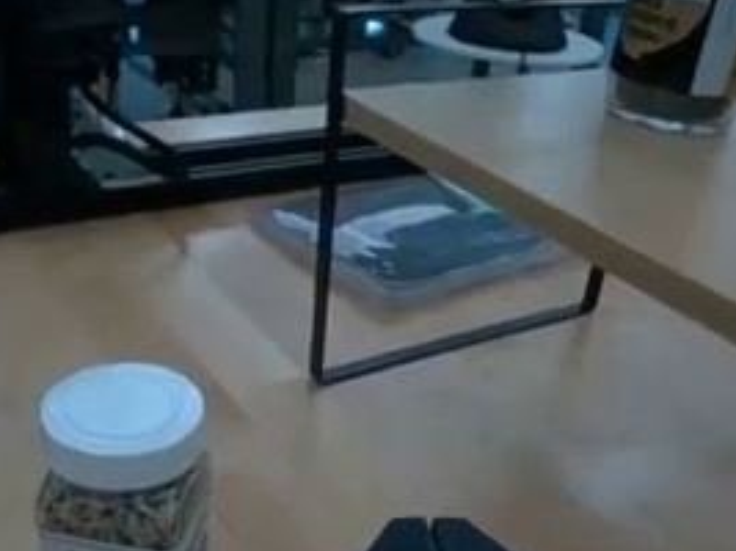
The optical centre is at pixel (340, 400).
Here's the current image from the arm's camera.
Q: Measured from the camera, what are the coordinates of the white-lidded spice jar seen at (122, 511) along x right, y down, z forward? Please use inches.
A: (-2.4, 1.2, 9.6)
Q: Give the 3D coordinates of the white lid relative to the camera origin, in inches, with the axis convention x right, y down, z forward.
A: (-2.4, 0.2, 9.6)
